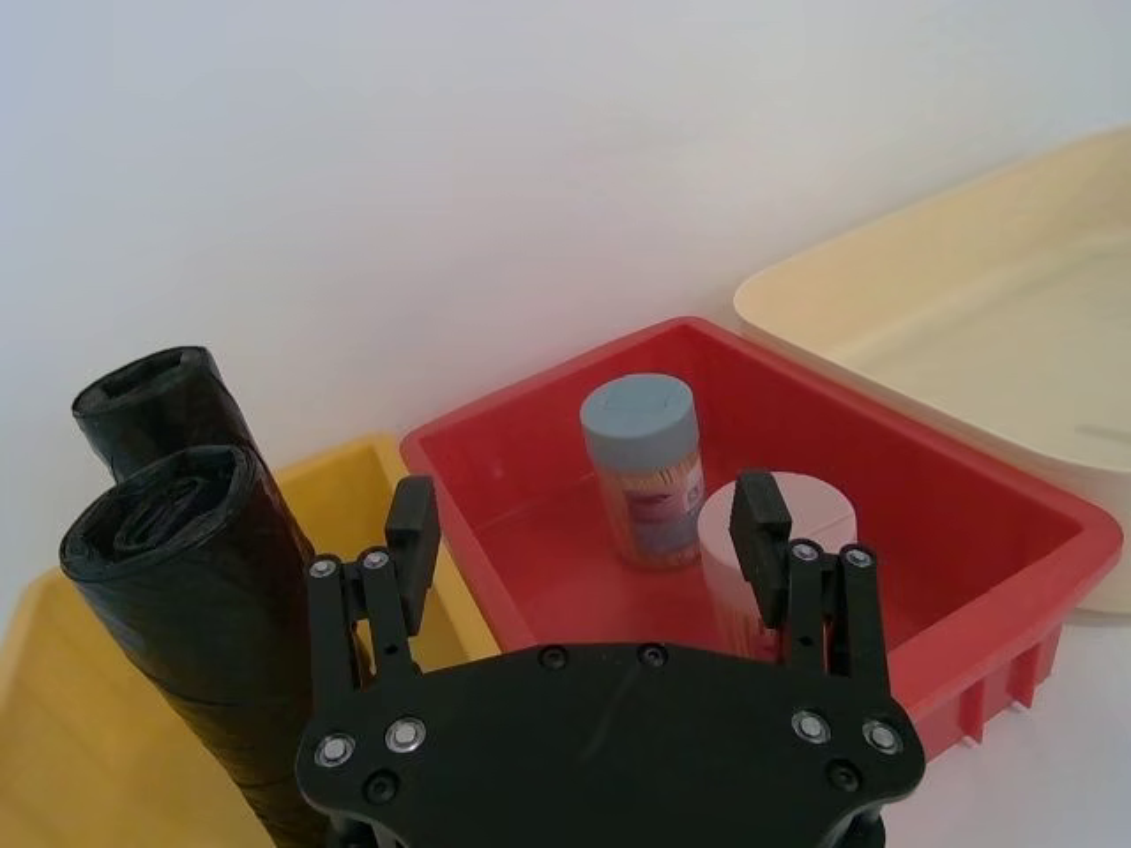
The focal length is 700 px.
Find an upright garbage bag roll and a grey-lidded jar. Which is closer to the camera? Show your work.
Upright garbage bag roll: pixel (186, 619), depth ≈ 15.1 cm
Grey-lidded jar: pixel (644, 472), depth ≈ 29.6 cm
Comparison: 15.1 < 29.6
Answer: upright garbage bag roll
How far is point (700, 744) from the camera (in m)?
0.099
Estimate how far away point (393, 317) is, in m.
0.374
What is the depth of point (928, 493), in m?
0.264
